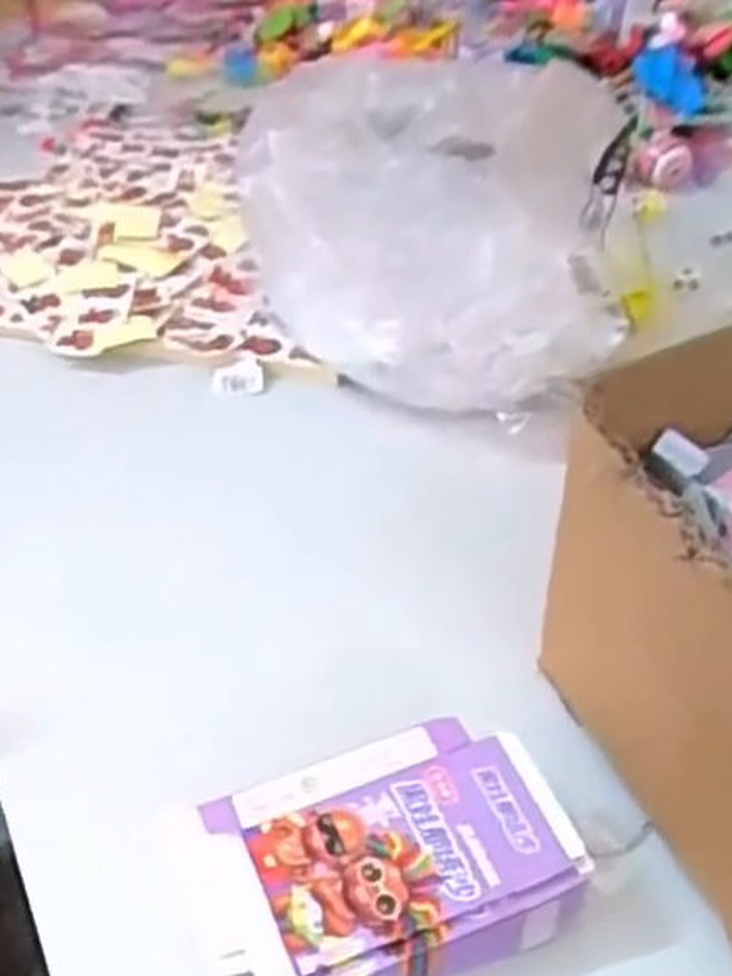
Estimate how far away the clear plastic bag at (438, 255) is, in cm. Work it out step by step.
Endpoints: (247, 232), (636, 232)
True size ≈ 24.1 cm
Apparent size = 636 − 247 = 389 px
Focal length ≈ 1140 px
Depth = focal length × true size ÷ apparent size = 1140 × 24.1 ÷ 389 = 70.6 cm
